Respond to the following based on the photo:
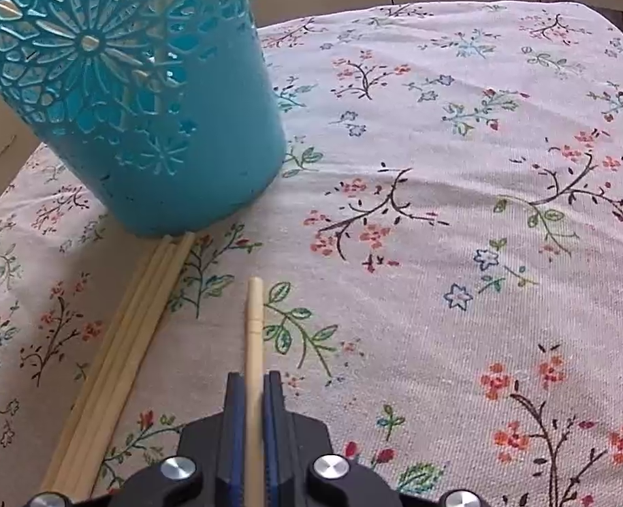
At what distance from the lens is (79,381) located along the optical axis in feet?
0.481

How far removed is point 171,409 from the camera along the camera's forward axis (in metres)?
0.130

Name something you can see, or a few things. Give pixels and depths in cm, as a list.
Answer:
- teal perforated plastic cup (126, 52): 11.8 cm
- floral tablecloth (493, 210): 15.2 cm

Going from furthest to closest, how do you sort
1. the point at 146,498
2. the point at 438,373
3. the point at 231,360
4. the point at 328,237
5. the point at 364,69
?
the point at 364,69 → the point at 328,237 → the point at 231,360 → the point at 438,373 → the point at 146,498

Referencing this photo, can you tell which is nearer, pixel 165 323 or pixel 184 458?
pixel 184 458

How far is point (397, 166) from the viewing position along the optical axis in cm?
18.0

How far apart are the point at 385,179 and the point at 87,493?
17.0 centimetres

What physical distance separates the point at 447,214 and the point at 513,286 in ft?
0.132

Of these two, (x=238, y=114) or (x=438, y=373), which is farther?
(x=238, y=114)

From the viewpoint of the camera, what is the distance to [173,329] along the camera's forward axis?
153 mm

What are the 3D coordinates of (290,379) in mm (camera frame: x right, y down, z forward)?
(-6, 40, 129)

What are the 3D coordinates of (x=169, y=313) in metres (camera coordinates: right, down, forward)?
(-0.056, 0.024, 0.159)

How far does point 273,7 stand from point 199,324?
1.060m

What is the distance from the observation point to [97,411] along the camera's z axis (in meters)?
0.133

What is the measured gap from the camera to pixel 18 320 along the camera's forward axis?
0.592 feet

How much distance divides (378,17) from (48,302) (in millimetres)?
307

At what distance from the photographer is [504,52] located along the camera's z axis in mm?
223

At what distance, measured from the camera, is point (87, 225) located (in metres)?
0.217
